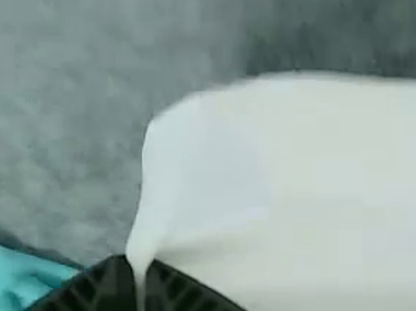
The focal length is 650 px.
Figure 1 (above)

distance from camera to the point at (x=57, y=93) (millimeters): 307
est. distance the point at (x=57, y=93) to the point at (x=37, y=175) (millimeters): 40
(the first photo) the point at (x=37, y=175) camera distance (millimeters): 305
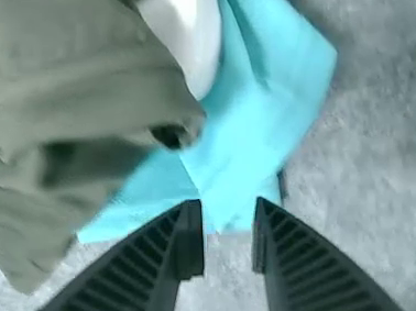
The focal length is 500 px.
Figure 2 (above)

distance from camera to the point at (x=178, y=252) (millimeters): 119
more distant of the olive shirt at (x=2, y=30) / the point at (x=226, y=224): point at (x=226, y=224)
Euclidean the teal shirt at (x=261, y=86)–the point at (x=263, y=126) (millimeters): 16
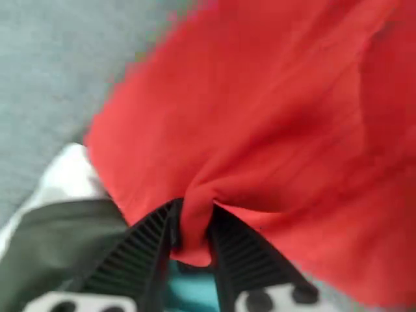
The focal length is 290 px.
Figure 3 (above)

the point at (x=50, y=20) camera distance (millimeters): 220
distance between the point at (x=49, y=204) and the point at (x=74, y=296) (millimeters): 138
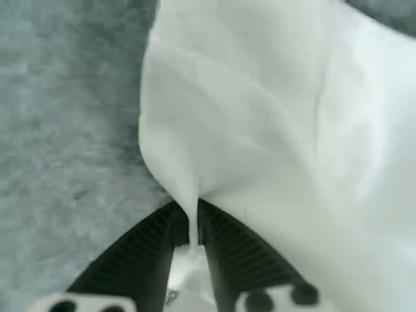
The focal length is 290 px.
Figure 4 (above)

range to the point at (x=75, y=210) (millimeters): 134
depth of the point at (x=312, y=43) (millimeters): 106
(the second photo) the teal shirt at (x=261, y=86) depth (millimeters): 187
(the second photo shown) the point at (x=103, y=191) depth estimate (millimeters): 213
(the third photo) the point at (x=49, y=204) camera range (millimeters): 194
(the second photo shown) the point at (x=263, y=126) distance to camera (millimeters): 189
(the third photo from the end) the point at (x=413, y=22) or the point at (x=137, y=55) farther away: point at (x=413, y=22)
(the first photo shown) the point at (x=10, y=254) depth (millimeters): 295
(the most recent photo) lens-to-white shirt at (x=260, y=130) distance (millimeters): 116
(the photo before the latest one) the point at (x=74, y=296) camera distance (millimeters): 74
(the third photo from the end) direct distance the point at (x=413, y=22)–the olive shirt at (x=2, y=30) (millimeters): 166
